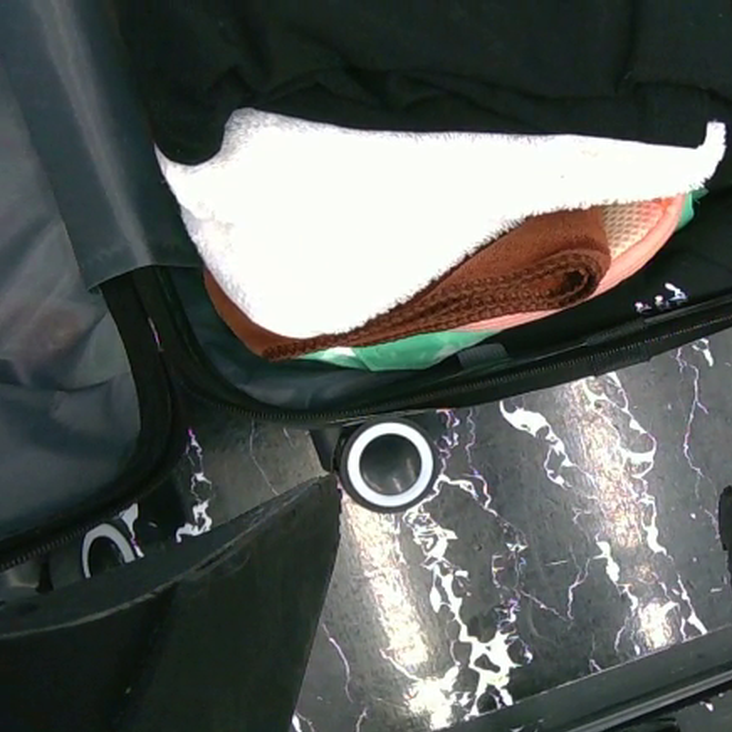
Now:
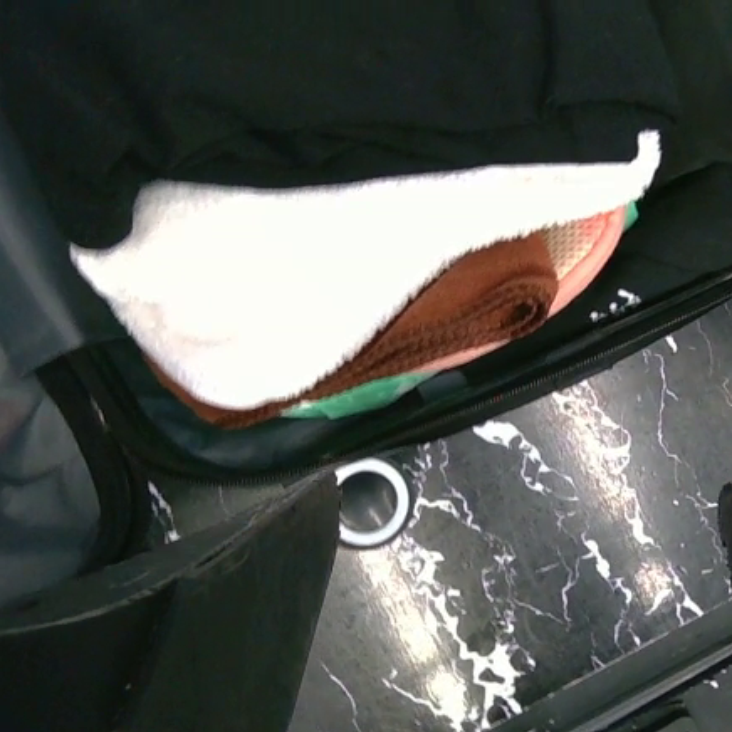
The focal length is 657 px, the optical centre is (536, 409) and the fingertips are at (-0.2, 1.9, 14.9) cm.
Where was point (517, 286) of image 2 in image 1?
[572, 255]
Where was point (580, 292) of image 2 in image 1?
[629, 276]
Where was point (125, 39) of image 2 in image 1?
out of view
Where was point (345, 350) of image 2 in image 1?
[399, 295]
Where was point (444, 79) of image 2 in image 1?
[531, 45]
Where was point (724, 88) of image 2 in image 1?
out of view
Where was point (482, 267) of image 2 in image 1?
[540, 234]
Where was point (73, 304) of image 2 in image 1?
[148, 224]
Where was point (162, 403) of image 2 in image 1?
[213, 334]
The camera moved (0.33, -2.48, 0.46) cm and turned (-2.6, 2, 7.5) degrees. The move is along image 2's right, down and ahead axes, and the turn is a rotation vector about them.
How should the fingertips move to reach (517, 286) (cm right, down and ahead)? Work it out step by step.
In image 1: (572, 255)
Lens distortion: small
With the camera's turn undone = (572, 255) rotated by (2.6, -2, -7.5) degrees = (527, 221)
Parallax in y = 221 - 286 = -65 px
Pixels from centre = 221 - 409 = -188 px
Depth = (focal length × move down - pixels from centre × move ahead) / parallax = (657 × (-2.48) - (-188) × 0.46) / (-65) = (-1629.36 - (-86.48)) / (-65) = -1542.88 / (-65) = 23.7 cm
Right of the camera = (x - centre x) × depth / focal length = (517 - 536) × 23.7 / 657 = -0.7 cm
Down from the camera = (y - centre y) × depth / focal length = (286 - 409) × 23.7 / 657 = -4.4 cm
Offset = (right, down, depth) - fingertips = (-0.7, -4.4, 23.7) - (-0.2, 1.9, 14.9) = (-0.5, -6.3, 8.8) cm
Between the fingers? no
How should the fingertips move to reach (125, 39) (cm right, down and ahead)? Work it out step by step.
In image 1: out of view, so can't triangulate
Depth ≈ 17.6 cm
Right of the camera ≈ -11.2 cm
Down from the camera ≈ -10.1 cm
Offset = (right, down, depth) - fingertips = (-11.2, -10.1, 17.6) - (-0.2, 1.9, 14.9) = (-11.0, -12.0, 2.7) cm
Between the fingers? no
